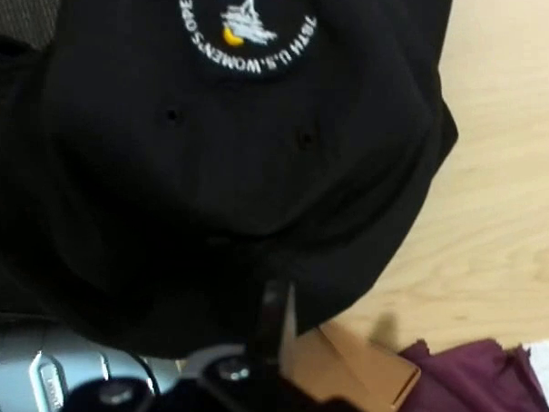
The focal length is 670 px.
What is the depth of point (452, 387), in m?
0.360
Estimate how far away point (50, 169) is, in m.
0.251
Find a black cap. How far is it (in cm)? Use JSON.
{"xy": [230, 133], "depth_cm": 24.5}
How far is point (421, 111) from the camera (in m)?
0.271
